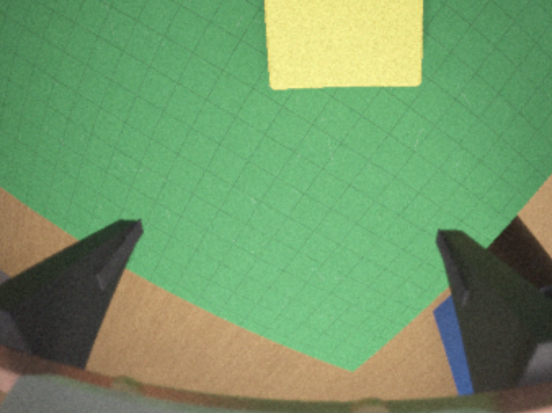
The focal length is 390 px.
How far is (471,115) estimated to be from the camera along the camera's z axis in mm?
293

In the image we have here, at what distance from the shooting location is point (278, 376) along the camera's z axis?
1.859 m

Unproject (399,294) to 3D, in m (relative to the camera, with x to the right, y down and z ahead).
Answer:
(0.132, 0.098, 0.397)

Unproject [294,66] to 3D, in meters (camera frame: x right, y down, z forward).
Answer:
(0.012, -0.101, 0.263)

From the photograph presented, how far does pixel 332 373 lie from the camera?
1.812 metres

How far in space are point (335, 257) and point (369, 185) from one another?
0.279ft

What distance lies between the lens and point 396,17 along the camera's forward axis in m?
0.237

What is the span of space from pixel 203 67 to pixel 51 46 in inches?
6.15

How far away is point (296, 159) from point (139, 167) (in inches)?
5.86

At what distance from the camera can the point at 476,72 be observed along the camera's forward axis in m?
0.274

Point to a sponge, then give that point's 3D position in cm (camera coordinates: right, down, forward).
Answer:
[343,36], at (4.6, -11.9, 24.9)

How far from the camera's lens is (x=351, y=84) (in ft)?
0.870

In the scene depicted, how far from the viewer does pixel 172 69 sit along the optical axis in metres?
0.301

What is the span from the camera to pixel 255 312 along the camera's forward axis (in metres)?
0.428
